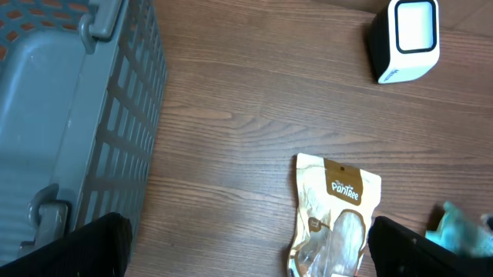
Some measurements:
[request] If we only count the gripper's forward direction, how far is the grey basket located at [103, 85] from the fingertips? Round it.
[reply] Approximately 0.09 m.
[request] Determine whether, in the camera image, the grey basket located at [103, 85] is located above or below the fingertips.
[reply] Above.
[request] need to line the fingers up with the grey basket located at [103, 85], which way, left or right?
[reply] Left.
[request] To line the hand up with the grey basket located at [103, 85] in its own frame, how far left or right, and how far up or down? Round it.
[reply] 0.09 m left, then 0.03 m up.
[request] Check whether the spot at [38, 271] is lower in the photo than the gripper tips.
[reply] Yes.
